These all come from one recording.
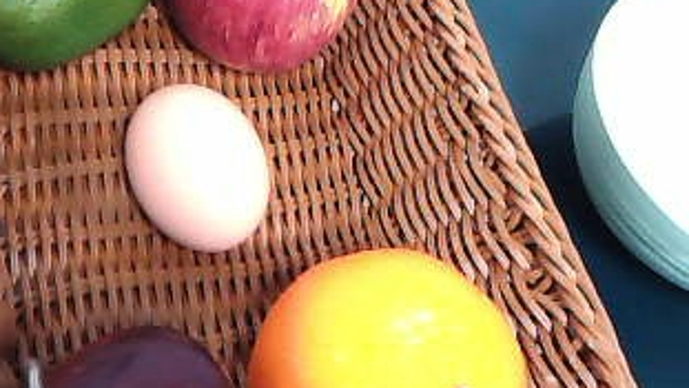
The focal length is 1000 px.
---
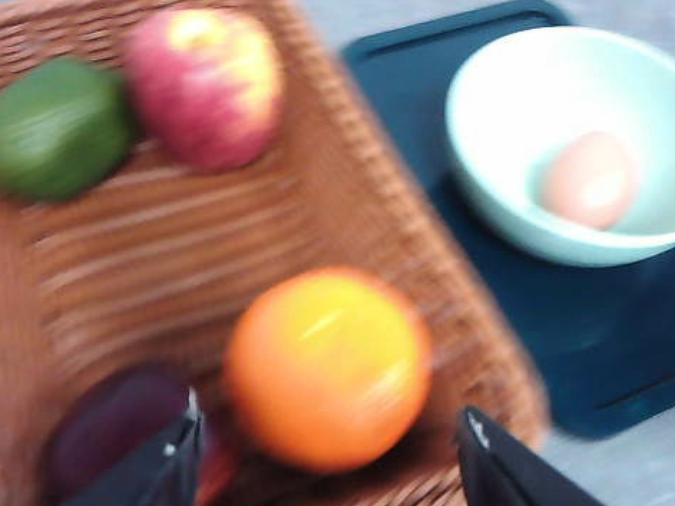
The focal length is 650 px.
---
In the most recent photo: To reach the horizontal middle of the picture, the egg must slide left.
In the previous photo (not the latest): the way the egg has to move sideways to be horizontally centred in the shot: right.
